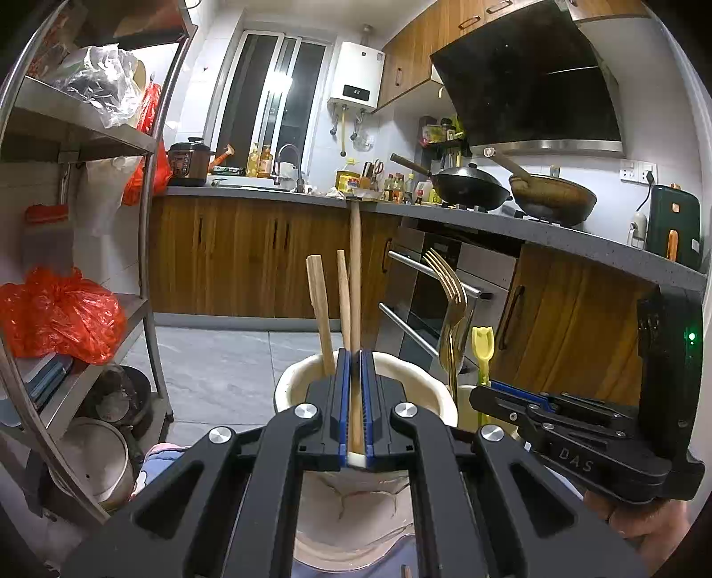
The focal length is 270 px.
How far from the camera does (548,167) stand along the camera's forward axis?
89.5cm

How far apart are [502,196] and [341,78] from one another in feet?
4.67

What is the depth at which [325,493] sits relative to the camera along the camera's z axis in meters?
0.09

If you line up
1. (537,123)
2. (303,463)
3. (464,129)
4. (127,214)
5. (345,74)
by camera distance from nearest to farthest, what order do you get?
(303,463)
(537,123)
(127,214)
(464,129)
(345,74)

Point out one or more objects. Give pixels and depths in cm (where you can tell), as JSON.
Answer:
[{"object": "metal shelf rack", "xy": [147, 222], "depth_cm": 56.2}, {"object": "cream ceramic jar", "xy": [427, 378], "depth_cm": 13.7}, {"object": "yellow spoon", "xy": [483, 345], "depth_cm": 17.8}, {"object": "long wooden utensil handle", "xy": [355, 276]}]

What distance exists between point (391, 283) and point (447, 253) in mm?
350

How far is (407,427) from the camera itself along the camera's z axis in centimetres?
7.3

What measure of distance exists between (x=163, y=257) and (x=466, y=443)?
1553mm

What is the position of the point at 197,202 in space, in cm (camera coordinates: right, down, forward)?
(-78.6, -45.6, 118.1)

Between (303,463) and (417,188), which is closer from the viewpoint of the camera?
(303,463)

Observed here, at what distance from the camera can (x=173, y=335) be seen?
126.5 centimetres

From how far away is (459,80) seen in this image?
988 millimetres

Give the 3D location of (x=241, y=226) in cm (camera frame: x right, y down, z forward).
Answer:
(-57.1, -33.3, 130.0)

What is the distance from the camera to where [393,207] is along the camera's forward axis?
104.1 centimetres

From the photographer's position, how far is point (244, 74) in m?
1.52

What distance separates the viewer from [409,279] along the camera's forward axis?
0.96 m

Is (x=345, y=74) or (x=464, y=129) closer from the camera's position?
(x=464, y=129)

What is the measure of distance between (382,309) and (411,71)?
142.2cm
